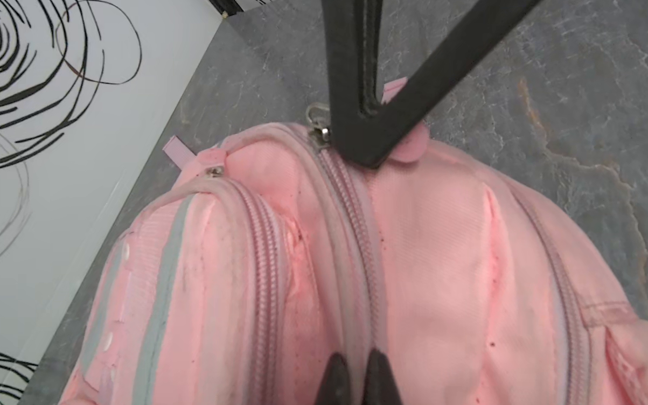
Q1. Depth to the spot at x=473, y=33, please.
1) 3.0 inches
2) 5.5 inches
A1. 1)

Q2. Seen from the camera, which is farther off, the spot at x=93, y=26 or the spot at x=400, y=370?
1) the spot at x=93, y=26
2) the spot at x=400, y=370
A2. 1)

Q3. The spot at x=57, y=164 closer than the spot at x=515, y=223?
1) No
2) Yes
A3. 1)

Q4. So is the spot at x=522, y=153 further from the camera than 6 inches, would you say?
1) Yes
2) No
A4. 1)

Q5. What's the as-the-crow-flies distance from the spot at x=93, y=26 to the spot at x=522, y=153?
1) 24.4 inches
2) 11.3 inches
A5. 1)

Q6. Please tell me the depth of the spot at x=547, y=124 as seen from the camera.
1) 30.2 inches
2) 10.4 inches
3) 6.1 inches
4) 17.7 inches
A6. 2)

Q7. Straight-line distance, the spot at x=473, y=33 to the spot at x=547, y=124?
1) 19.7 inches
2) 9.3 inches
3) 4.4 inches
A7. 2)

